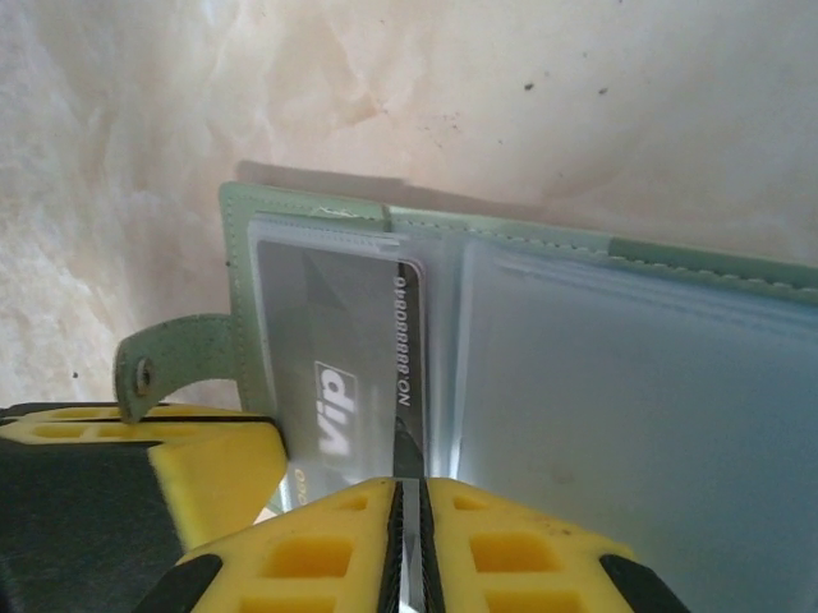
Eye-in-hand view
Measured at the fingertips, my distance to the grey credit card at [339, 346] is 4.1 cm.
